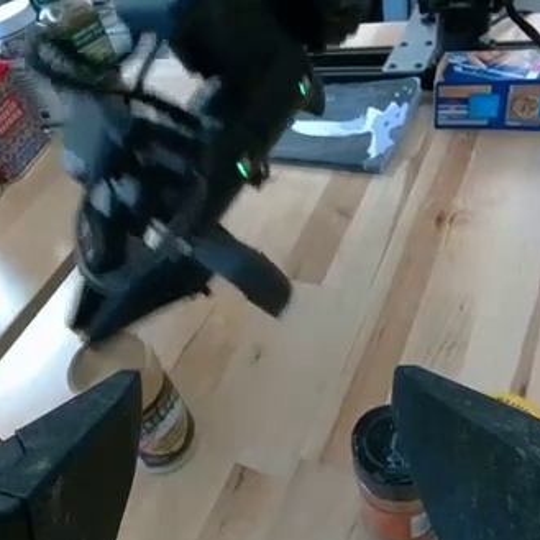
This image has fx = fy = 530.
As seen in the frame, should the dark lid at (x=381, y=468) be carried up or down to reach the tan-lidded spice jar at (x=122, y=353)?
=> Up
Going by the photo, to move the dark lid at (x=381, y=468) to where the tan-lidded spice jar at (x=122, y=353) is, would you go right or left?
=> Left
